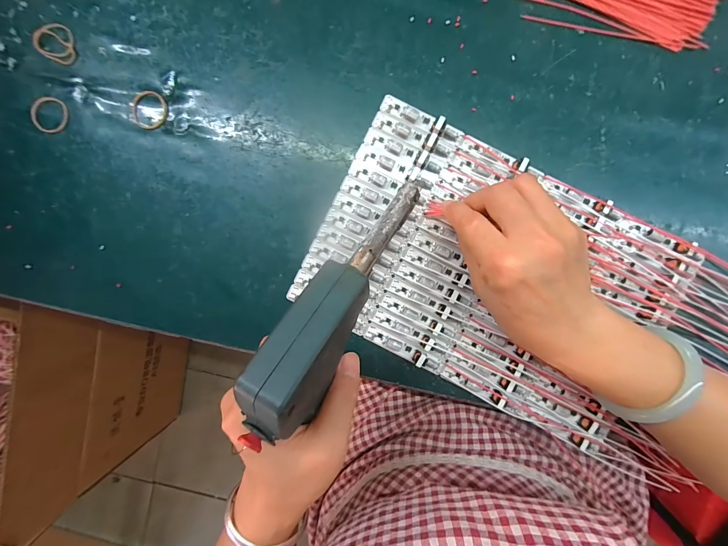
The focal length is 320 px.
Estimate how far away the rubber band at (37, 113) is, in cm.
28.3
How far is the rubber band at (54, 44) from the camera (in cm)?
27.7
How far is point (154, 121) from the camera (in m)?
0.273
